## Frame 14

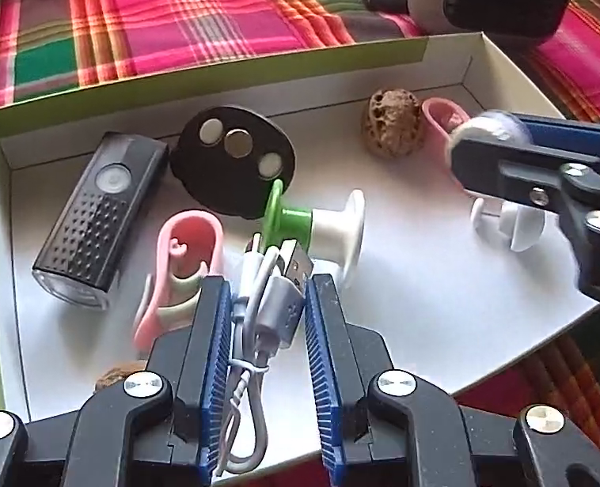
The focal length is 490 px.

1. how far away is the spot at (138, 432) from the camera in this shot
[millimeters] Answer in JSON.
{"estimate_mm": 75}
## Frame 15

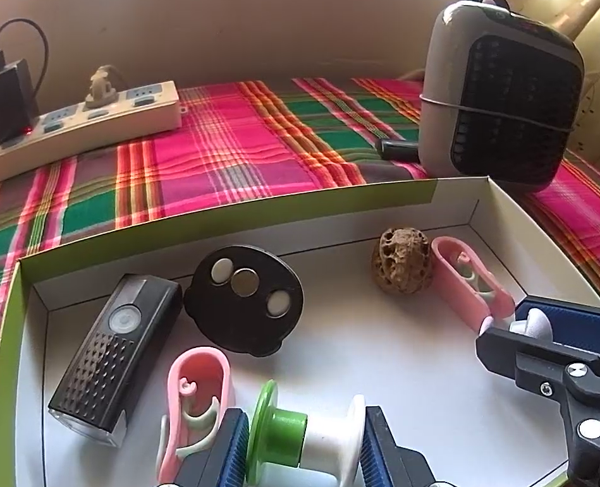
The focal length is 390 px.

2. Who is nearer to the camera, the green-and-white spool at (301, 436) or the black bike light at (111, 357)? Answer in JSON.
{"estimate": "green-and-white spool"}
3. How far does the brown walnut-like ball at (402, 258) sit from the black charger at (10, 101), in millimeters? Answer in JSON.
{"estimate_mm": 329}
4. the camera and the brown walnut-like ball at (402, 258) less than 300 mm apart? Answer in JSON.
{"estimate": true}
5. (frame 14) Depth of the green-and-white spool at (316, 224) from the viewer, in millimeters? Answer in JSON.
{"estimate_mm": 156}
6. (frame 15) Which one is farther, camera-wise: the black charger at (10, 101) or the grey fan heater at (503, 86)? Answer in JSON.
{"estimate": "black charger"}
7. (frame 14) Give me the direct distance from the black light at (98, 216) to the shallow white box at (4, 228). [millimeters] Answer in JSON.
{"estimate_mm": 45}
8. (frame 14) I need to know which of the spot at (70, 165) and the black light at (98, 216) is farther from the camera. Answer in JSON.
{"estimate": "spot at (70, 165)"}
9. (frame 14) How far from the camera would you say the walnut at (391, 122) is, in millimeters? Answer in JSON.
{"estimate_mm": 194}
